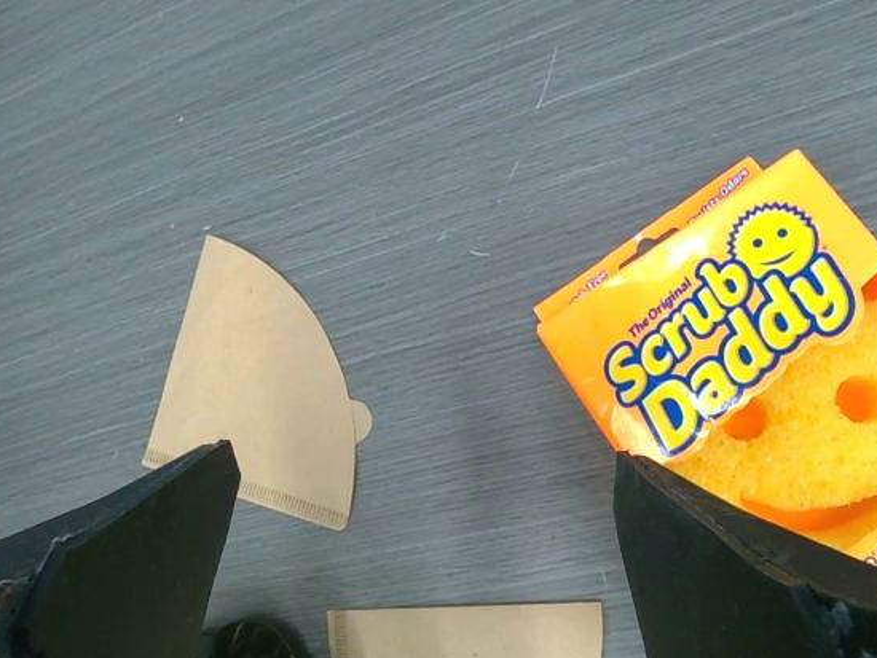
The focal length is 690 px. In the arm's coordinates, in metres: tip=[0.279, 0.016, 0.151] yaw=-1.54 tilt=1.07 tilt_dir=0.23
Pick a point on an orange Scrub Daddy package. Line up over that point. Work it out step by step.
Orange Scrub Daddy package: pixel (764, 362)
Going straight down, the gripper lands at: (543, 478)
Offset right in the picture ≈ 0.080 m
Offset up in the picture ≈ 0.036 m
Picture right, in the arm's axes = (cos(yaw), sin(yaw)) = (cos(-1.54), sin(-1.54)) = (0.031, -1.000)
Picture up, in the arm's axes = (-sin(yaw), cos(yaw)) = (1.000, 0.031)
Move = offset right · picture right + offset up · picture up = 0.080 · (0.031, -1.000) + 0.036 · (1.000, 0.031) = (0.038, -0.079) m
Target = tip + move = (0.279, 0.016) + (0.038, -0.079) = (0.317, -0.063) m
Distance to move = √(0.038² + (-0.079)²) = 0.088 m
Already lined up (within 0.02 m)? 0.088 ≥ 0.02, so no
